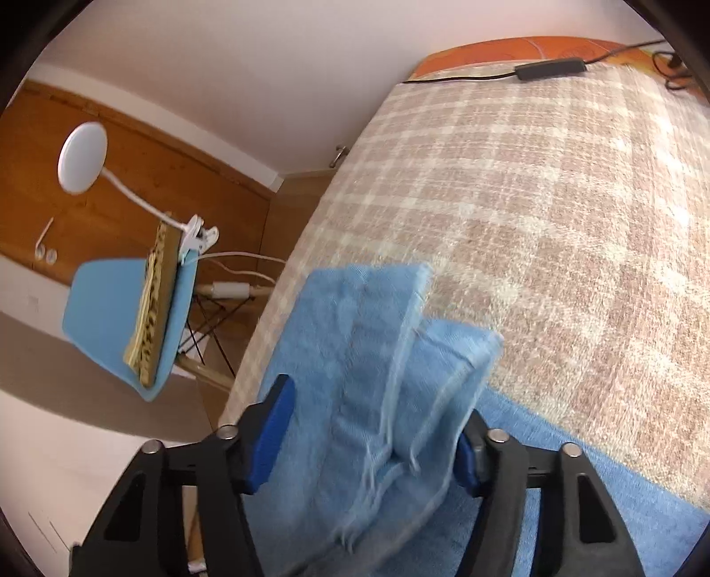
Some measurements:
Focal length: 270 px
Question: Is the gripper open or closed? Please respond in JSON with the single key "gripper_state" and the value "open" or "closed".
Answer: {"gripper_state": "open"}

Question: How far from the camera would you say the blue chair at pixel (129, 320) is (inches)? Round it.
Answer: 24

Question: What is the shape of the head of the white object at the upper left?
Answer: The head of the white object is round and disc-like.

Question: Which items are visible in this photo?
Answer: The items in view include a blue denim cloth, a checked beige cover, a blue chair with a patterned cushion, a white clip-on lamp, and a black cable.

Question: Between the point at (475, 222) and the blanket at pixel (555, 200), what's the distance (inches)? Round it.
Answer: 2

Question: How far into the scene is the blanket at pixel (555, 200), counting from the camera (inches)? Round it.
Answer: 4

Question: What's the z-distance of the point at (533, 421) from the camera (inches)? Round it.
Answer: 3

